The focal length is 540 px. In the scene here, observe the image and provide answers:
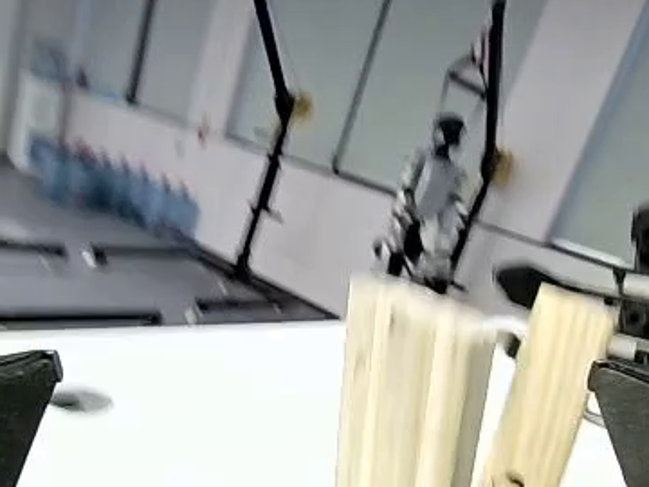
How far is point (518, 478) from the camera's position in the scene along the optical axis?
25.1cm

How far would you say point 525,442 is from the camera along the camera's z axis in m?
0.25

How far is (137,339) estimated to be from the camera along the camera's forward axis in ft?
2.09

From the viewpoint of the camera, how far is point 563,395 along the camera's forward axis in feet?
0.80

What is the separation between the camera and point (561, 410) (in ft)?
0.80

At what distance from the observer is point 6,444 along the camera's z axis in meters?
0.08

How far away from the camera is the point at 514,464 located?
251 mm

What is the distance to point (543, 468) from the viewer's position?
0.804 feet
